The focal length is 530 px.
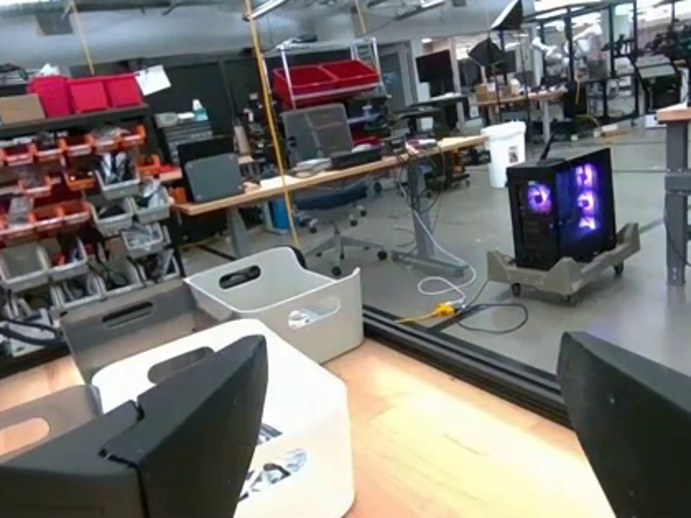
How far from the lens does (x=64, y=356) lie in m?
0.709

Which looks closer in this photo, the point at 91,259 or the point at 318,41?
the point at 91,259

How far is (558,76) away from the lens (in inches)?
177.09

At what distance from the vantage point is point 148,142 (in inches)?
88.87

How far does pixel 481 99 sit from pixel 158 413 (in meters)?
4.790

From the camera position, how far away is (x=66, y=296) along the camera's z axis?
2.050m

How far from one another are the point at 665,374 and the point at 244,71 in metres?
4.537

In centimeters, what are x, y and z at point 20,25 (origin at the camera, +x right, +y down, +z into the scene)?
(-249.9, -179.9, 412.2)

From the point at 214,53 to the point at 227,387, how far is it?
4.816 meters

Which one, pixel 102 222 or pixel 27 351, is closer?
pixel 27 351

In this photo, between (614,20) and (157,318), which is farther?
(614,20)

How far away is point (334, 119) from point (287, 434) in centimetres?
294.1

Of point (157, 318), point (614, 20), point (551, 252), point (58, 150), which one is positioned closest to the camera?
point (157, 318)

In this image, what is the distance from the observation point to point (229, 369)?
3.39 inches

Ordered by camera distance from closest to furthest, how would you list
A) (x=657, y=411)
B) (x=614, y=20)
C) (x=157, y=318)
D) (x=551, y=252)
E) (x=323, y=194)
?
(x=657, y=411), (x=157, y=318), (x=551, y=252), (x=323, y=194), (x=614, y=20)

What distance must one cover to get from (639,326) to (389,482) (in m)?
2.056

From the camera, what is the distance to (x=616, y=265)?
2.639 meters

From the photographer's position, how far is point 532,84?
4.500 metres

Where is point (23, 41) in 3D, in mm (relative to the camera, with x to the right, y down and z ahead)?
(-2484, -1679, 4139)

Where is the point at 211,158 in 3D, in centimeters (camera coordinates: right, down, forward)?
(-58.7, -44.1, 234.8)

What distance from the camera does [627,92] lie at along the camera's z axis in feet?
14.485

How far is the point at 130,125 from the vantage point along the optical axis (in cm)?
217.1

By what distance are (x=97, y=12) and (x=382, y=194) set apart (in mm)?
2707
